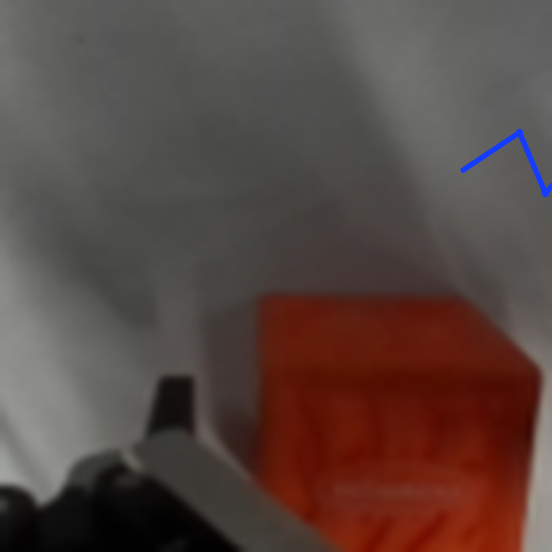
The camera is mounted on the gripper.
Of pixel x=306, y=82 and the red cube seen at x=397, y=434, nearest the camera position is the red cube seen at x=397, y=434.
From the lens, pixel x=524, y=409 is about 147 mm away.
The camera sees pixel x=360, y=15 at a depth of 178 mm.
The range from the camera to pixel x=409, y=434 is 147 mm.
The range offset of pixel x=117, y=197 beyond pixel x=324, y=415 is 39 mm.
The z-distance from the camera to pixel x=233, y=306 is 192 mm.
